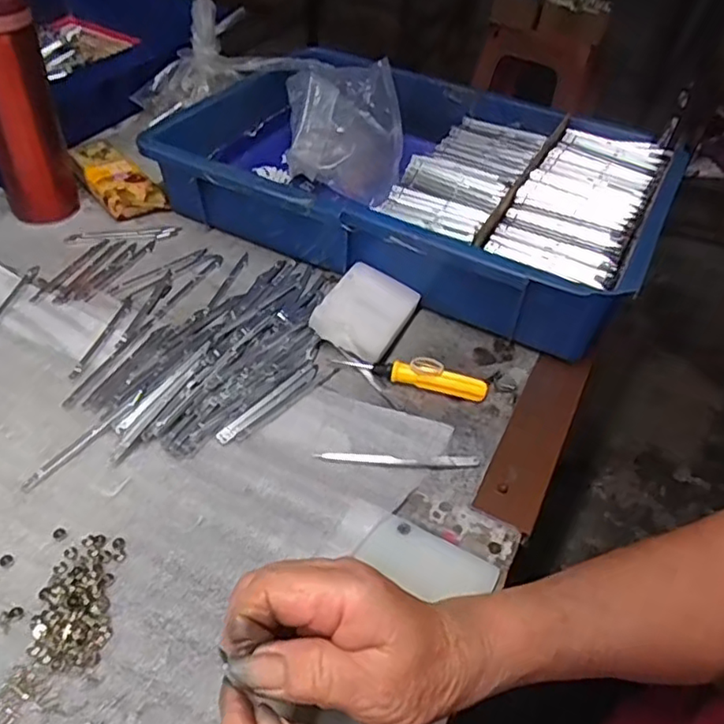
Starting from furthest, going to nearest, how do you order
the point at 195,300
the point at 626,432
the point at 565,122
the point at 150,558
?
the point at 626,432 > the point at 565,122 > the point at 195,300 > the point at 150,558

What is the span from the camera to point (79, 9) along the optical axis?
0.82 meters

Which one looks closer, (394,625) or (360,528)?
(394,625)

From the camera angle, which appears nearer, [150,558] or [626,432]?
[150,558]

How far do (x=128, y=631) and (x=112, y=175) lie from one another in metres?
0.41

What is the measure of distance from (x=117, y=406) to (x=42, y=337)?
100mm

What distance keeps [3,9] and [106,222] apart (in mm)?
173

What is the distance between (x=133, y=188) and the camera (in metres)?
0.56

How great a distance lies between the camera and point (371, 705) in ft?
0.76

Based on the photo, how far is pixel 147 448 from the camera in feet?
1.29

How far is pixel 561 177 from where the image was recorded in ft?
1.73

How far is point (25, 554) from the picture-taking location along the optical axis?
0.34 m

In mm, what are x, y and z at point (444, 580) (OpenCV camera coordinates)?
(46, 121, 343)

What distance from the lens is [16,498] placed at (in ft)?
1.22

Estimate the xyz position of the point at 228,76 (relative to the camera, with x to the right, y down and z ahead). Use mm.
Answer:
(-147, -313, 681)

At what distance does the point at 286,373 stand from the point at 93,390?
0.13 metres

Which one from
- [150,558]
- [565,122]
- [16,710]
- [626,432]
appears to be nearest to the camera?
[16,710]

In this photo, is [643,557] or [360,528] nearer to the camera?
[643,557]

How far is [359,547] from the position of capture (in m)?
0.35

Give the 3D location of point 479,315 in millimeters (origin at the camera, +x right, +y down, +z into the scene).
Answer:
(90, -36, 479)

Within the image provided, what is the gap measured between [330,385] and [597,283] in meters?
0.21

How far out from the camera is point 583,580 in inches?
11.89

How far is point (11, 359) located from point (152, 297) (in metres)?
0.11
